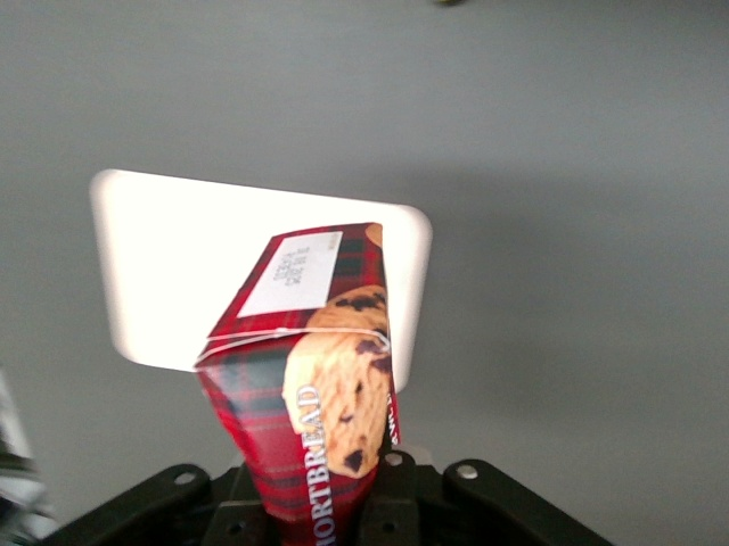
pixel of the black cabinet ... Can't see any black cabinet.
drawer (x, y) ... No drawer in view.
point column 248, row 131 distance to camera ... 39.0 centimetres.
